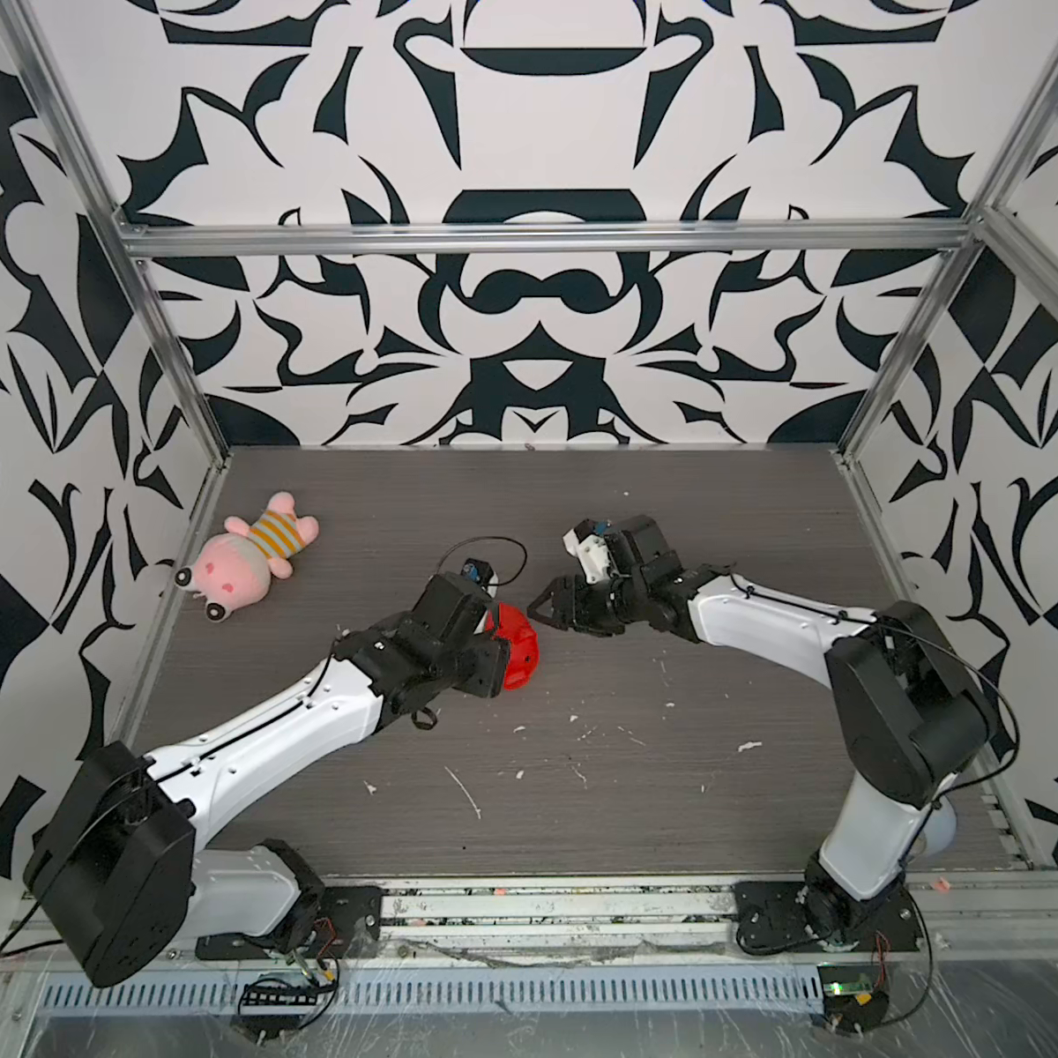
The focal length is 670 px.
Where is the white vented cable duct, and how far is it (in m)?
(365, 989), 0.716 m
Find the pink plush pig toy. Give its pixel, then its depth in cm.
(237, 566), 97.7 cm
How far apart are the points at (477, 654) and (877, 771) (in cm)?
39.5
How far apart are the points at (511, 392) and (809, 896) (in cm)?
83.4
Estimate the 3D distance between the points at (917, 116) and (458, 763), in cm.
101.3
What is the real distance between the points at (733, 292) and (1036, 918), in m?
0.896
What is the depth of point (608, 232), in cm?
97.4
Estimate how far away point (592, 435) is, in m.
1.244
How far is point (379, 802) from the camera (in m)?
0.843
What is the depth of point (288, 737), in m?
0.500
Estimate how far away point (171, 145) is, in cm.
86.2
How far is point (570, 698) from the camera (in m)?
0.924
